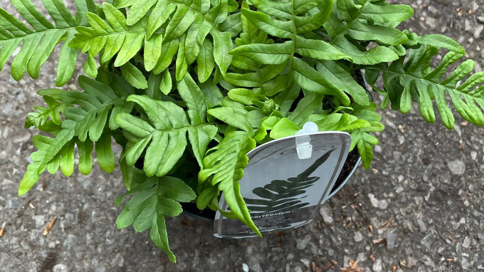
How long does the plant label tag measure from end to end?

about 12.6 cm

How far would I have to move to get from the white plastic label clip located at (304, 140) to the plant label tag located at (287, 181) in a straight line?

about 6.7 cm

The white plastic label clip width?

about 1.1 cm

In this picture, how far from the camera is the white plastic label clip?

about 63.7 cm

